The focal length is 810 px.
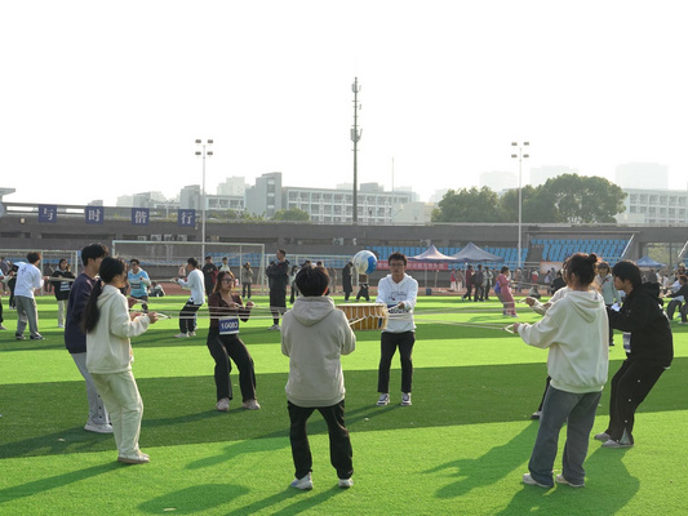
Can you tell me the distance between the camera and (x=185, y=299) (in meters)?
33.4

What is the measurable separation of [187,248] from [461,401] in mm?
37608

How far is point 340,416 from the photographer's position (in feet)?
19.8

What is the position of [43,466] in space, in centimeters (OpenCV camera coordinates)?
(-246, 170, 658)

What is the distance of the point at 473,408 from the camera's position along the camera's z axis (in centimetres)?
937

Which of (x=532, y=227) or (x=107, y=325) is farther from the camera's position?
(x=532, y=227)

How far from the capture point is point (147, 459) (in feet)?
21.9

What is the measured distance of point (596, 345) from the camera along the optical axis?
613cm

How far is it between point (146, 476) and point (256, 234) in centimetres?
5702

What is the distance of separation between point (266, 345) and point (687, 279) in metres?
13.3

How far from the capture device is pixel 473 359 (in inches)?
563

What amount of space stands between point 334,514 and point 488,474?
1633mm

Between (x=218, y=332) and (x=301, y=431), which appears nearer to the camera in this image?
(x=301, y=431)

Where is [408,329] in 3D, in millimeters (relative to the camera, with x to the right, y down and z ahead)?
(736, 818, 9265)

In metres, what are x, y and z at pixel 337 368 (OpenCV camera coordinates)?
(-0.05, 0.82, 6.04)

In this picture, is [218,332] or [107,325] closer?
[107,325]

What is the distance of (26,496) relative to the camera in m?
5.74

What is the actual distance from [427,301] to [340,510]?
3039 cm

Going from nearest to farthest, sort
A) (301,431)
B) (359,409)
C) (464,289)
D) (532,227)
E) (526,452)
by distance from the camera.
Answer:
(301,431) < (526,452) < (359,409) < (464,289) < (532,227)

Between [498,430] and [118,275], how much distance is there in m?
4.08

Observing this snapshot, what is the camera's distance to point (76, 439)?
754 centimetres

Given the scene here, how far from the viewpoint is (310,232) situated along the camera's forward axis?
63.3m

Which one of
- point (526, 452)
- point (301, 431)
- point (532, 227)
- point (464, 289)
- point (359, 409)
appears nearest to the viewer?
point (301, 431)
